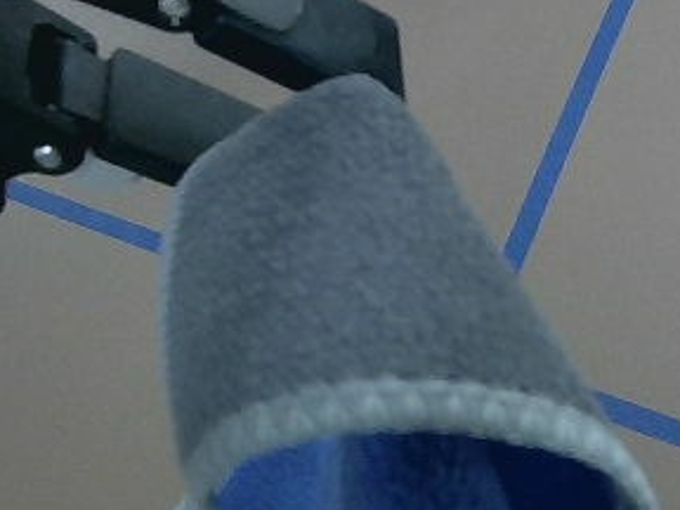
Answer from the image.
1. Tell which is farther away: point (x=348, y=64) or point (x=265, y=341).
point (x=348, y=64)
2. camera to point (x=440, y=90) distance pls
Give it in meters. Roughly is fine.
0.51
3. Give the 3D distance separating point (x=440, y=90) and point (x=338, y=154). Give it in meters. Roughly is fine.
0.37
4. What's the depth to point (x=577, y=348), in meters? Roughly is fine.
0.43
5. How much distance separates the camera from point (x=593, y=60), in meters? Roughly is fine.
0.50
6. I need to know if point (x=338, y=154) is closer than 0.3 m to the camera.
yes
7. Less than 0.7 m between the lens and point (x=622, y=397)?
yes
